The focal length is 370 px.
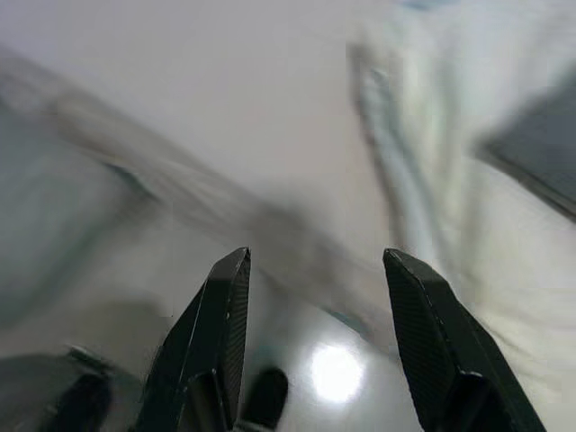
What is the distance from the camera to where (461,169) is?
25.1cm

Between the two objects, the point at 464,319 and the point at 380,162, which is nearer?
the point at 464,319

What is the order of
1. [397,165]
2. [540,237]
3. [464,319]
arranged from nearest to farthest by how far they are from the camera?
[464,319] < [540,237] < [397,165]

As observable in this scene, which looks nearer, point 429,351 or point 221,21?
point 429,351

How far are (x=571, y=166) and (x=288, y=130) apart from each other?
0.680ft

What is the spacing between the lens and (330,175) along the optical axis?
313mm

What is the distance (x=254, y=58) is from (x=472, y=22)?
0.622ft

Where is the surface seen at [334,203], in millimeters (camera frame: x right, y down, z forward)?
(40, -4, 316)

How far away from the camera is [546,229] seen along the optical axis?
0.22 m

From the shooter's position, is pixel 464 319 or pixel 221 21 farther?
pixel 221 21

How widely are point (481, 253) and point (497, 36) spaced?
148 mm

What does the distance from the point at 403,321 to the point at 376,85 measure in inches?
10.56

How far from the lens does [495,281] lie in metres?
0.24

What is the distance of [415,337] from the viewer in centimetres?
8.6

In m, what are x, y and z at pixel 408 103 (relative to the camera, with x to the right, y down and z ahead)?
(0.098, -0.086, 0.298)

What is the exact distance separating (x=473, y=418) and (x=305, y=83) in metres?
0.31

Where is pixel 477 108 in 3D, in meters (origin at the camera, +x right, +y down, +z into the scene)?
(0.127, -0.067, 0.243)

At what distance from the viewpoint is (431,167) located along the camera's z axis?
0.28 m

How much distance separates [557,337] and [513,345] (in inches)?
1.02

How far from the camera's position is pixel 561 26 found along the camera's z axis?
249 millimetres

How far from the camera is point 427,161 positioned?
0.28m

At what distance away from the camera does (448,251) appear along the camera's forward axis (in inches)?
10.51

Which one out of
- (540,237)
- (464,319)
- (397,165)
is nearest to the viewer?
(464,319)
